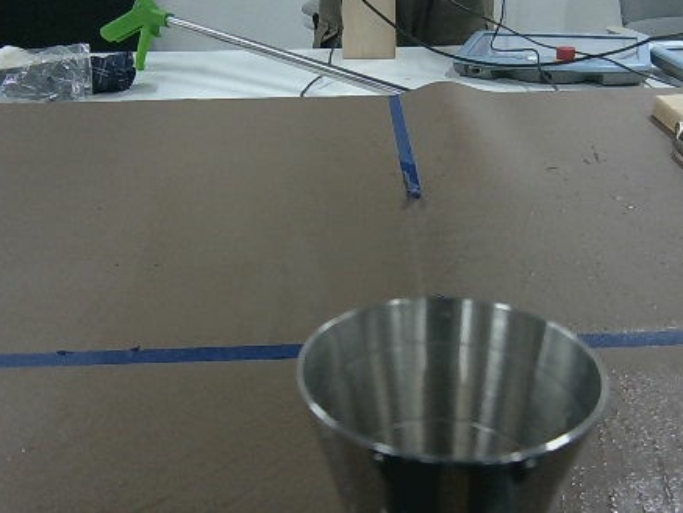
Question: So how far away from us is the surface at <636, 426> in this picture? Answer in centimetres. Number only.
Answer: 27.0

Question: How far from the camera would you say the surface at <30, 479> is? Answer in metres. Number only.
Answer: 0.265

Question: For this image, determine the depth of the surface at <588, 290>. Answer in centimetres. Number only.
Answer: 35.7

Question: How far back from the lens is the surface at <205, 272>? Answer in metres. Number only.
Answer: 0.388

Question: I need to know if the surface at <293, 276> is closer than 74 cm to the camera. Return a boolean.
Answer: True

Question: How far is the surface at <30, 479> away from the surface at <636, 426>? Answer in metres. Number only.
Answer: 0.219

